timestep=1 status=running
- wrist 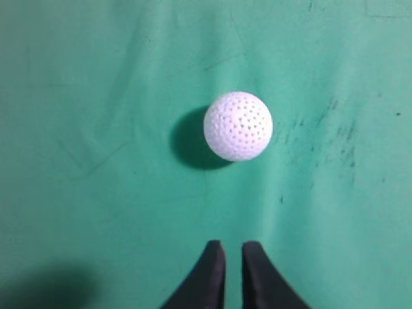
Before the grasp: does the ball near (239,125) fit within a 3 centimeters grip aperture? No.
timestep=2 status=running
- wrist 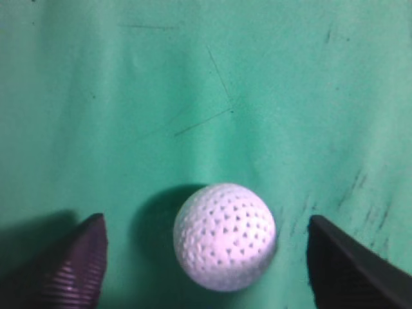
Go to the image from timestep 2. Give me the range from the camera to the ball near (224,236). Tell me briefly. In camera coordinates, the ball near (224,236) has a depth of 11.1 centimeters.
